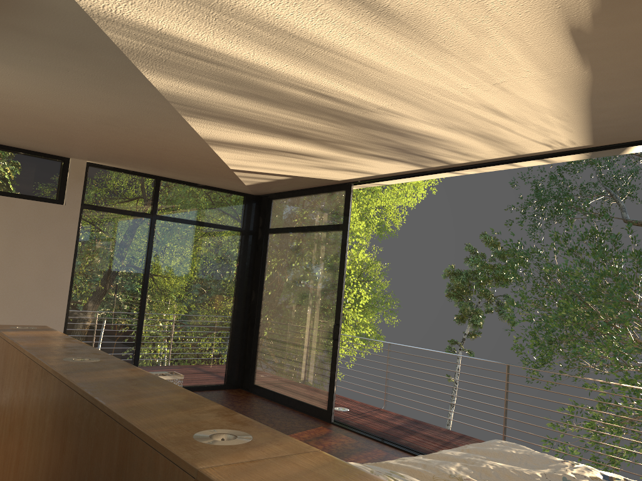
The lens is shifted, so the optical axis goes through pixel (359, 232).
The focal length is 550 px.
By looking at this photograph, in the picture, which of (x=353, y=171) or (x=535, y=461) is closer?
(x=535, y=461)

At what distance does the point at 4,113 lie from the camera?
10.6 ft

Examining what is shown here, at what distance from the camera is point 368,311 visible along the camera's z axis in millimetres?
17197

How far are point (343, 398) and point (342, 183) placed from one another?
9.06ft

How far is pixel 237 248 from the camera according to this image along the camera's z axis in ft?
23.2

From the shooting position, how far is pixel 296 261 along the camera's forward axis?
6.47 m

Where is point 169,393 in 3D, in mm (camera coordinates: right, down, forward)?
(-614, 521, 1787)

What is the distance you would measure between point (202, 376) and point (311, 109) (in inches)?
203

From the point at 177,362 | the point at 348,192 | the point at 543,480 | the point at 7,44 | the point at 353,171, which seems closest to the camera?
the point at 7,44

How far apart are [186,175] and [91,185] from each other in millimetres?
1145

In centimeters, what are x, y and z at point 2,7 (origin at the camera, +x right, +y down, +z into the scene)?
(-88, -56, 137)

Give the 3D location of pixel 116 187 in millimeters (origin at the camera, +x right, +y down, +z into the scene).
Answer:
(-2685, -494, 6126)

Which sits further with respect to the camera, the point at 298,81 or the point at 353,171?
the point at 353,171

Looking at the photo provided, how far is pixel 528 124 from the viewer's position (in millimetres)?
2949

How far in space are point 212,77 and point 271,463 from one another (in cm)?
128

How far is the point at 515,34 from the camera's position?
156 cm

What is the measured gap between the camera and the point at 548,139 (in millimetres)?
3481

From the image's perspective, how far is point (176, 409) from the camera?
1576mm

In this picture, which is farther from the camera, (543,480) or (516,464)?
(516,464)

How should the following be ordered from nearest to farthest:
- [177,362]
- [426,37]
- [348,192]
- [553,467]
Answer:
[426,37] < [553,467] < [348,192] < [177,362]

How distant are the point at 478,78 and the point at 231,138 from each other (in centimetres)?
154

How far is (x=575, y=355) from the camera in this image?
30.6 feet

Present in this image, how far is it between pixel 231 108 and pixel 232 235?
4.83 metres
